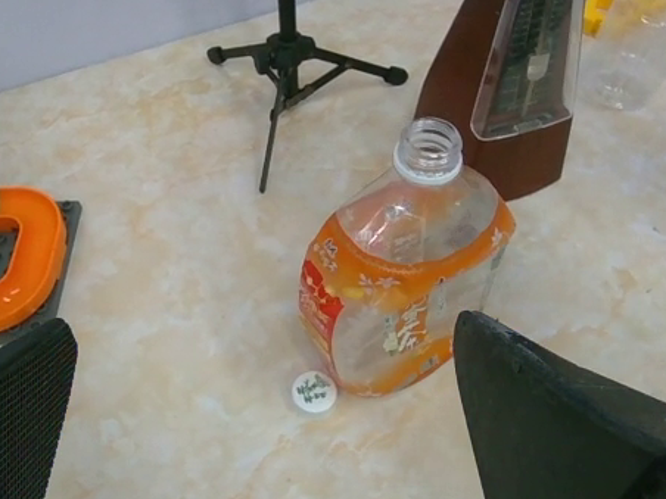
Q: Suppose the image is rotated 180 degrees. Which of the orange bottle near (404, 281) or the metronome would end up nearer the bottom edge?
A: the metronome
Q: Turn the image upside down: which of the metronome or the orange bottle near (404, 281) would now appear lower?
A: the metronome
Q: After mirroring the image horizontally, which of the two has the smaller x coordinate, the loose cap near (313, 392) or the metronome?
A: the metronome
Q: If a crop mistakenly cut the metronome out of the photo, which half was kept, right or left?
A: left
